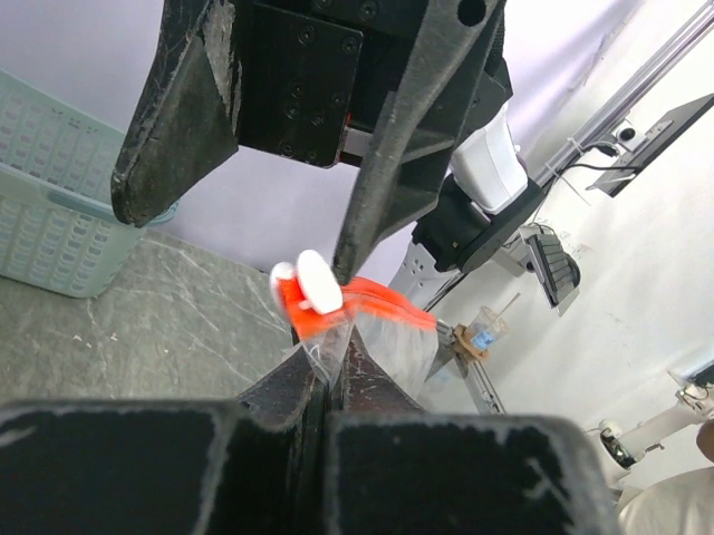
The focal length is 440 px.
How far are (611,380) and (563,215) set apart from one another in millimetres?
1188

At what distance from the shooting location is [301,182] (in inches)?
32.24

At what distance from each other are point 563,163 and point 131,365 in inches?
33.01

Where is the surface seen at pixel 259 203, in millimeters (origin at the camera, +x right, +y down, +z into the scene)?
(-183, -127, 827)

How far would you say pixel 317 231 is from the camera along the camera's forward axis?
2.942ft

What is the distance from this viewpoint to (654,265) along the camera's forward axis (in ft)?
5.000

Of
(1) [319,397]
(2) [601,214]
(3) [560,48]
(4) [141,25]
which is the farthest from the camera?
(2) [601,214]

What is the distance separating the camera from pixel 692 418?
846 millimetres

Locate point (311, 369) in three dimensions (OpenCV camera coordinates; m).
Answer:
(-0.010, 0.022, 0.096)

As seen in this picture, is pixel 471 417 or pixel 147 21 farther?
pixel 147 21

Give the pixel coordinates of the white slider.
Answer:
(315,282)

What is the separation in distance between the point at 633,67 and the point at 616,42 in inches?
3.50

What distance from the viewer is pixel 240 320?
28.74 inches

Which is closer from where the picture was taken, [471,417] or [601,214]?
[471,417]

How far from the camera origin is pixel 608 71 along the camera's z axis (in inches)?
35.09

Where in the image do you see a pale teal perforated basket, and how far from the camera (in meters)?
(56, 213), 0.464 meters

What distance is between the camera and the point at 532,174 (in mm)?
984

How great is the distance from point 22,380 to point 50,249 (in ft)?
0.482

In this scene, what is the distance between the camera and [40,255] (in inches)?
19.74
